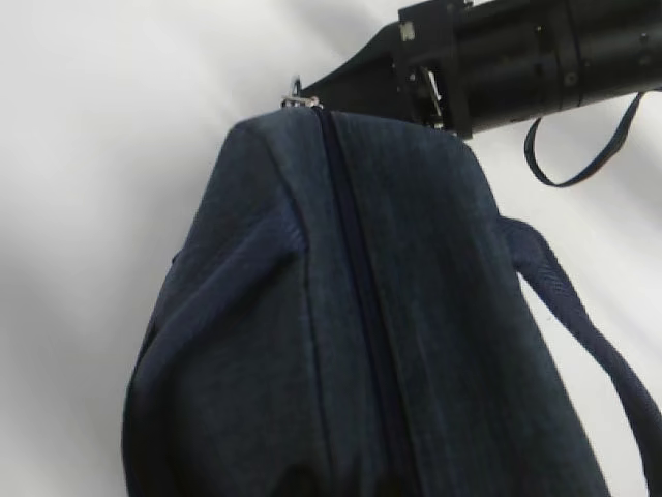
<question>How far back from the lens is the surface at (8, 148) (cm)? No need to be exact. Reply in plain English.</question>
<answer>I'd say 33 cm.</answer>
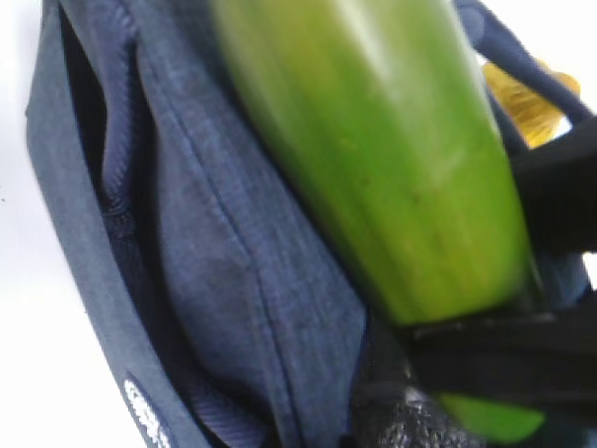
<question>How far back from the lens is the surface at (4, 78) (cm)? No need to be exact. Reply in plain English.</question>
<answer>I'd say 27 cm.</answer>
